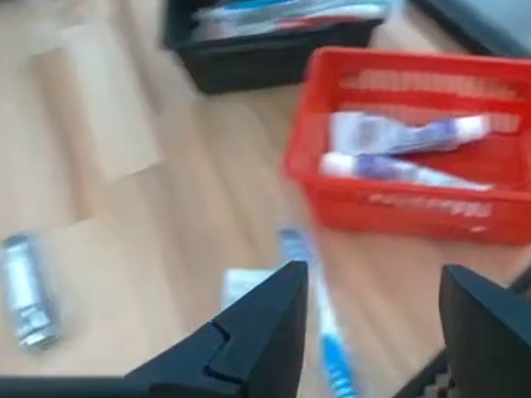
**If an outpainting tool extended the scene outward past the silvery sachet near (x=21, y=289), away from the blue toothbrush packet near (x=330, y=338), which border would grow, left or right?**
left

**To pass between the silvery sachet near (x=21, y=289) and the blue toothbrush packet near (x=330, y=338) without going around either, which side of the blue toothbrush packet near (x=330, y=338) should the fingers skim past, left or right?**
left

